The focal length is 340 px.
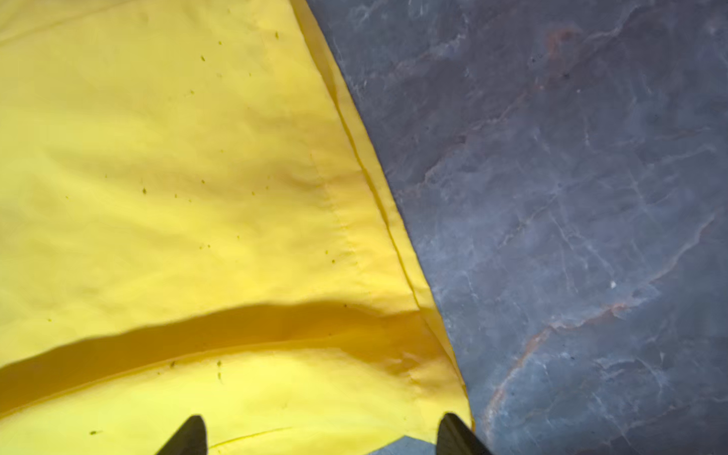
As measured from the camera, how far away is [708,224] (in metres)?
0.224

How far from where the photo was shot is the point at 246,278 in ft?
0.628

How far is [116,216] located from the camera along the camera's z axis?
0.178 m

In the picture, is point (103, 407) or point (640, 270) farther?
point (640, 270)

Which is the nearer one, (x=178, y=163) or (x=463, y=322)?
(x=178, y=163)

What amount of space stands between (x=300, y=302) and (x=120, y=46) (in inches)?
6.52

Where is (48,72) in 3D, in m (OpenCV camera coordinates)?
(-0.174, -0.080, 0.167)

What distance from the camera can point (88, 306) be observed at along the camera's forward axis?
180 mm

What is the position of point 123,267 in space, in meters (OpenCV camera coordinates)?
(-0.143, 0.022, 0.181)

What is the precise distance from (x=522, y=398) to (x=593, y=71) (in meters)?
0.183

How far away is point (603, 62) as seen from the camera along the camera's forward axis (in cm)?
21.2

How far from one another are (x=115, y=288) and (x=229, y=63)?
13.9 centimetres

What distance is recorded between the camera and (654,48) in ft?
0.702

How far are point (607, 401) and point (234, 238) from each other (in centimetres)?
24.5

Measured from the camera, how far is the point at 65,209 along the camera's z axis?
174 mm

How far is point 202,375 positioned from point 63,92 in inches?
6.51

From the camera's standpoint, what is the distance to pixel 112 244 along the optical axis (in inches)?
7.06

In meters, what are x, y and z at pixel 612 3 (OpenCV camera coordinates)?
(0.132, -0.113, 0.210)

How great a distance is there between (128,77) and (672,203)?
31.5cm

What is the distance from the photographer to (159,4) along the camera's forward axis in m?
0.171
